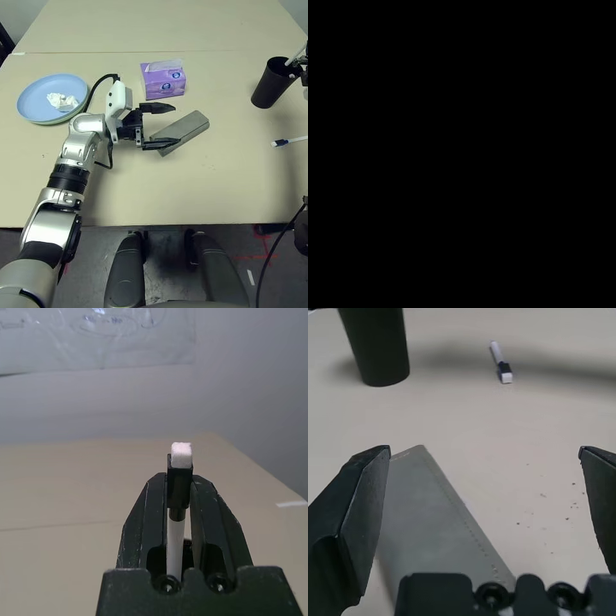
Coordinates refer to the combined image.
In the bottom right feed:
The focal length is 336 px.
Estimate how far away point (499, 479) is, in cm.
26.1
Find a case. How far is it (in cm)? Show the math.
Position in the image: (435, 518)
Endpoints: (381, 571), (469, 511)
Size in pixels = sqrt((469 - 381)^2 + (571 - 511)^2) = 107 px
Actual size: about 6.0 cm
Depth = focal length * actual size / size in pixels = 336 * 6.0 / 107 = 18.8 cm
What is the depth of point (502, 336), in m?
0.51
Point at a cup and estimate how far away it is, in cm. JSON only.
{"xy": [371, 329], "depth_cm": 36.1}
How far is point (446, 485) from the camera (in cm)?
22.1
